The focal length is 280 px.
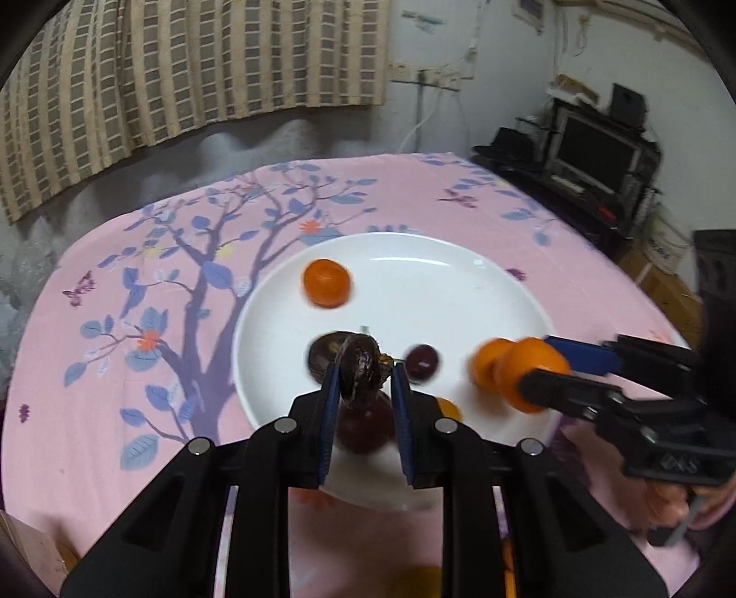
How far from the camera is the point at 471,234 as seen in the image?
1.177 ft

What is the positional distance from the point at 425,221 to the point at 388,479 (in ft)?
1.067

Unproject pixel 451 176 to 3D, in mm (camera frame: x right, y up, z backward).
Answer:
(174, 252, -508)

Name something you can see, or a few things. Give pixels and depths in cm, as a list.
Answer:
- dark wrinkled fruit [359, 370]: 11.1 cm
- white oval plate [487, 294]: 26.7 cm

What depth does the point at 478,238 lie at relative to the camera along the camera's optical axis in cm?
35.5

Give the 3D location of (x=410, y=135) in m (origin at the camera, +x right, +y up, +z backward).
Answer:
(0.184, 0.667, -0.982)

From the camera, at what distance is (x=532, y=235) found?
1.178 ft

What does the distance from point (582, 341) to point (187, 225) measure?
52.2 centimetres

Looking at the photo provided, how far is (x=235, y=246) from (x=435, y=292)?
233 millimetres

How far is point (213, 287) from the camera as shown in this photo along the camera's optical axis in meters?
0.266

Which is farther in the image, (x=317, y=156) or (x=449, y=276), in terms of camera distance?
(x=317, y=156)

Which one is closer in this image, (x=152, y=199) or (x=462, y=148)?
(x=152, y=199)

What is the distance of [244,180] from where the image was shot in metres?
0.442

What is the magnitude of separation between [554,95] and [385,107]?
2.889 feet

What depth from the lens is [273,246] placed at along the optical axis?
12.32 inches

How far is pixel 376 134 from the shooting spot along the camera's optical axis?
0.940m

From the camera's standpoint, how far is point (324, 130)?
0.851 m

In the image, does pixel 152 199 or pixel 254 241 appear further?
pixel 152 199
